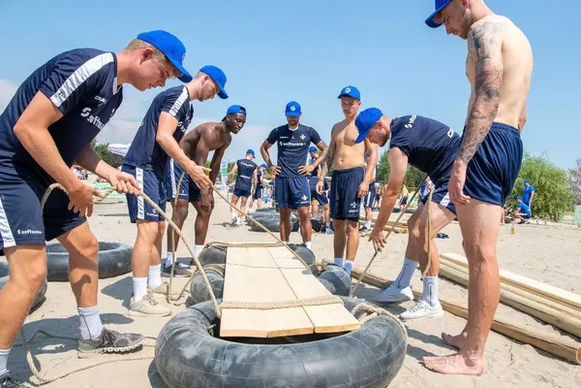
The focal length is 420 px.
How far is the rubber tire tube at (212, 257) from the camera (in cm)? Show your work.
Endpoints: (198, 256), (225, 256)
True span ~ 32.5 cm
Apparent span = 225 - 198 = 27 px
Depth = focal length * true span / apparent span = 420 * 32.5 / 27 = 505.6 cm
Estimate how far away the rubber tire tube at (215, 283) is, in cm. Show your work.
Endpoints: (189, 287), (223, 287)
True span ~ 29.4 cm
Apparent span = 223 - 189 = 34 px
Depth = focal length * true span / apparent span = 420 * 29.4 / 34 = 363.2 cm
